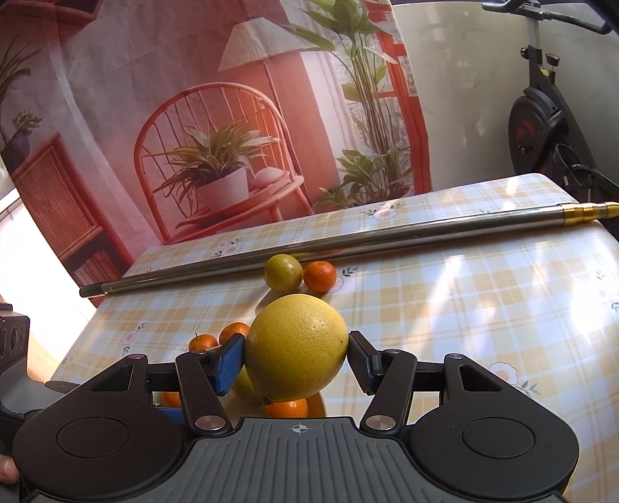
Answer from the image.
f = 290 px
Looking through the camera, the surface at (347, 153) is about 0.808m away.
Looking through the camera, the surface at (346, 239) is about 0.356m away.
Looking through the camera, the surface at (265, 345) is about 0.116m away.
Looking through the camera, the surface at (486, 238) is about 0.303m away.
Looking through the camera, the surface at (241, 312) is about 0.357m away.
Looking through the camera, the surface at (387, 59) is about 0.686m away.
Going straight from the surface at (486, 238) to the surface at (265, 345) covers 0.319m.
